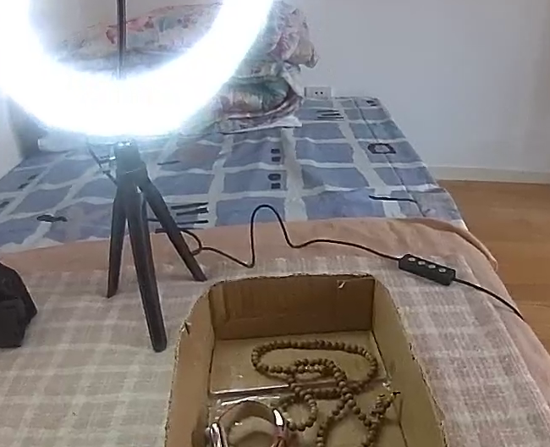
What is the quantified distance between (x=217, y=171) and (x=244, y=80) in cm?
33.3

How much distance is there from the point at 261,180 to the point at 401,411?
64.7cm

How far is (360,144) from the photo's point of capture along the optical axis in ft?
3.896

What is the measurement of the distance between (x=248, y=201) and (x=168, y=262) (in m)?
0.247

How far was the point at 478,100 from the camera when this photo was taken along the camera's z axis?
1.726 meters

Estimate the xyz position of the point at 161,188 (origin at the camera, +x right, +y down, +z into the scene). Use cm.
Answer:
(-21.6, -7.0, 97.0)

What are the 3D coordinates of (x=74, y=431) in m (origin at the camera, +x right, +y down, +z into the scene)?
(-0.181, 0.166, 0.402)

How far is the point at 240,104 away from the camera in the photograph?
128.6cm

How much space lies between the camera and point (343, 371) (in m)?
0.422

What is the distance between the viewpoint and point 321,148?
1.164m

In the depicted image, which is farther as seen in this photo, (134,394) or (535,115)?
(535,115)

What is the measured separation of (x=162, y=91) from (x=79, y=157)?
0.873m

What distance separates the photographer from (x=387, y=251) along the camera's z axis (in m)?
0.650

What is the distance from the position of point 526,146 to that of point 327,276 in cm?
160.4

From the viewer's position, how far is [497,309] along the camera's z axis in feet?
1.729

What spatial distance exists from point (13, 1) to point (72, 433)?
1.224 feet

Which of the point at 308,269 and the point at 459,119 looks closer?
the point at 308,269

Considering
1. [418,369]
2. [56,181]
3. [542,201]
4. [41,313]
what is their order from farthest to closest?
[542,201] > [56,181] > [41,313] > [418,369]

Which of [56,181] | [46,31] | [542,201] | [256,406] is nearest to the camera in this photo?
[256,406]

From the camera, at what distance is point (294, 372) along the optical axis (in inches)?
16.88

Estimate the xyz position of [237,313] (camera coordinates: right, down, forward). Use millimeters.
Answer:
(-37, 84, 491)

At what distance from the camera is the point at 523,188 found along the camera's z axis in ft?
5.871
